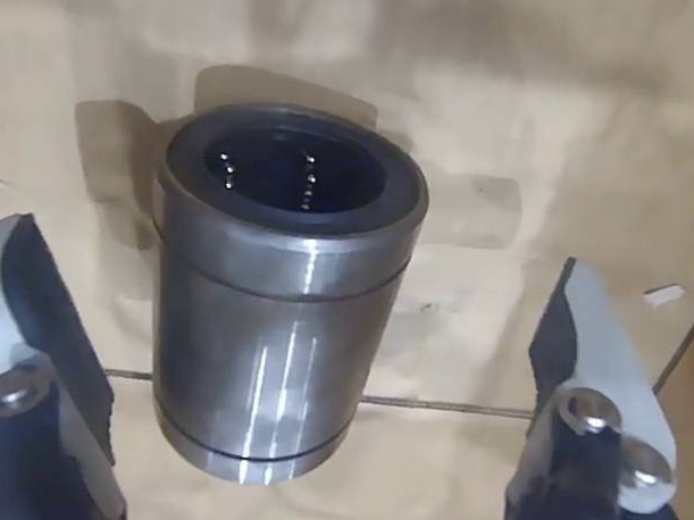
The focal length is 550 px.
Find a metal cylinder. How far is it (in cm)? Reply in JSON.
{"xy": [286, 219], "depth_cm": 8.5}
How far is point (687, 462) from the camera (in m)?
0.153
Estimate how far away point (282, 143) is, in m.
0.112
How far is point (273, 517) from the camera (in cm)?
22.0
